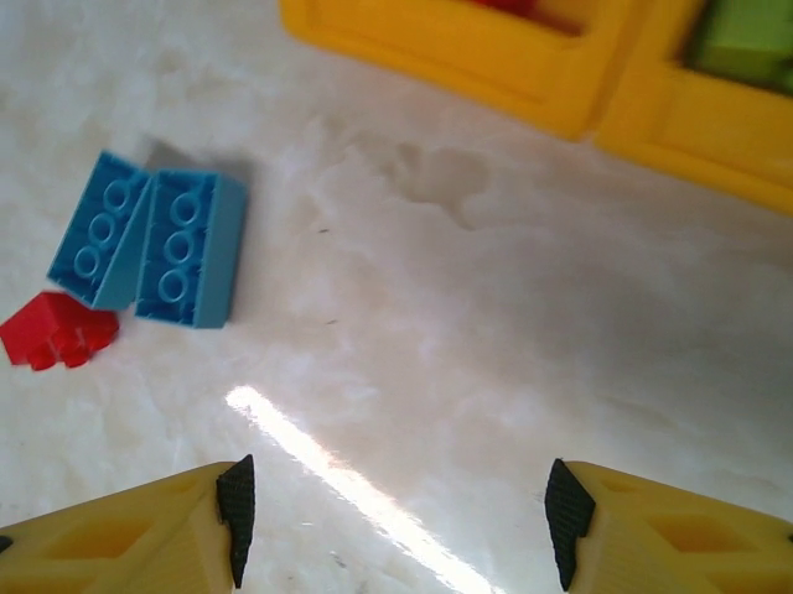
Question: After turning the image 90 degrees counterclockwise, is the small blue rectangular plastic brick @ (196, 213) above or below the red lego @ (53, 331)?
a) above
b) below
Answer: a

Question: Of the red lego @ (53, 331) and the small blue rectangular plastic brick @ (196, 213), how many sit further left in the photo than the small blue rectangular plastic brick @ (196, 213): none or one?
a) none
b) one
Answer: b

